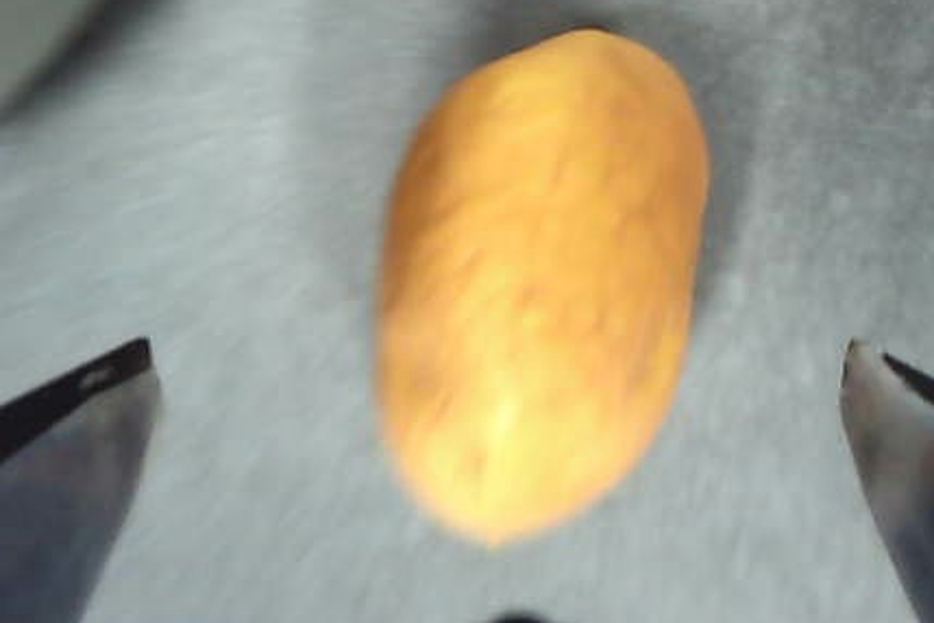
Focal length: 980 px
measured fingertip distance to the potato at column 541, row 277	0.025 m
